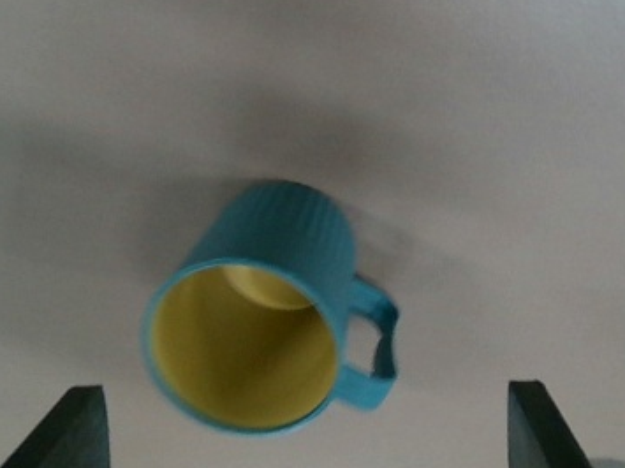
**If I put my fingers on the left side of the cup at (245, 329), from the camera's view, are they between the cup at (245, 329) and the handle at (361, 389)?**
No.

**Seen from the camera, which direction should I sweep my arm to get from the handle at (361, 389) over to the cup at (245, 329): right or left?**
Left.

